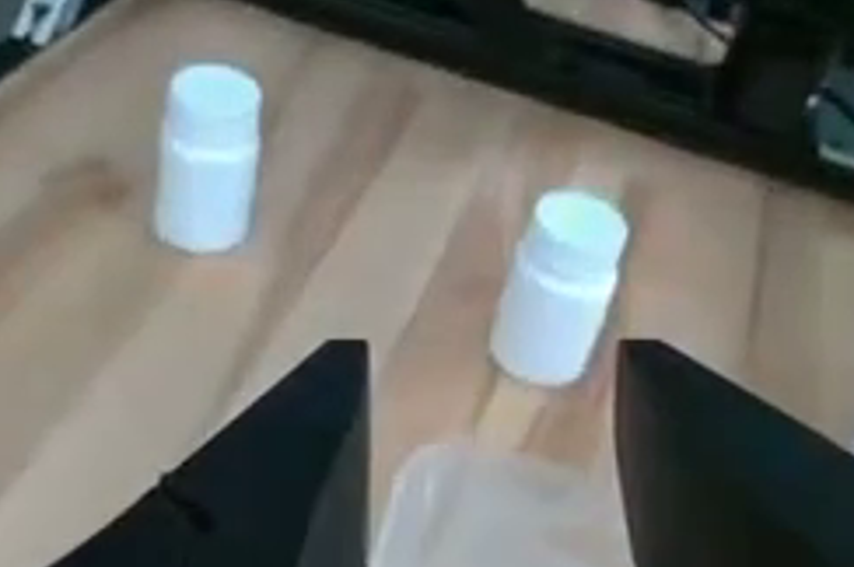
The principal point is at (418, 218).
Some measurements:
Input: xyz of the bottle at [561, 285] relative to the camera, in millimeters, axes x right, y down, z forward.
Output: (58, 28, 432)
